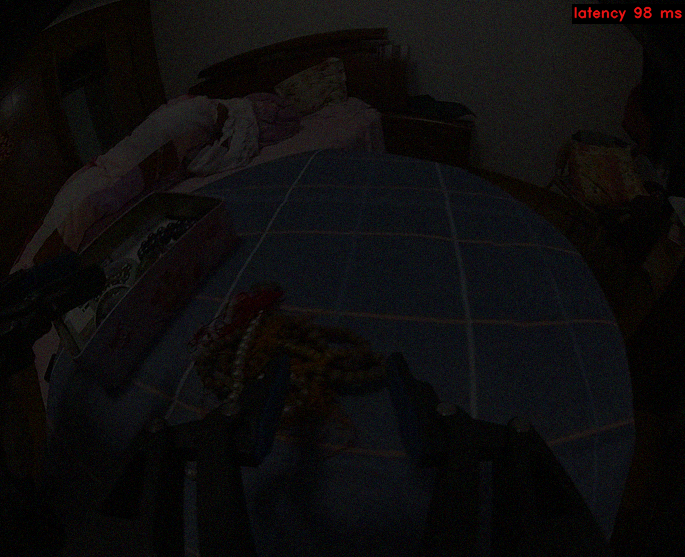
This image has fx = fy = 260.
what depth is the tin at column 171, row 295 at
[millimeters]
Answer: Approximately 190 mm.
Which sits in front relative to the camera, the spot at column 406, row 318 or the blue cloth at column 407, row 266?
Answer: The spot at column 406, row 318.
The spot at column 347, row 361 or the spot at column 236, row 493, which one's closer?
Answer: The spot at column 236, row 493.
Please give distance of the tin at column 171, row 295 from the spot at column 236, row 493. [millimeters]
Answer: Approximately 189 mm.
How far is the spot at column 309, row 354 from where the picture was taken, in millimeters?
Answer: Approximately 141 mm.
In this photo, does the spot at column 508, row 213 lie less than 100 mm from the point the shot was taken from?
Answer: No.
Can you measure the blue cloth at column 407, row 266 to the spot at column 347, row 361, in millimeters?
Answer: Approximately 101 mm.
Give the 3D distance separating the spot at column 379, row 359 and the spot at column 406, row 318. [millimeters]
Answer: Approximately 40 mm.
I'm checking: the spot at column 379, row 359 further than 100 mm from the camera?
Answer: Yes.
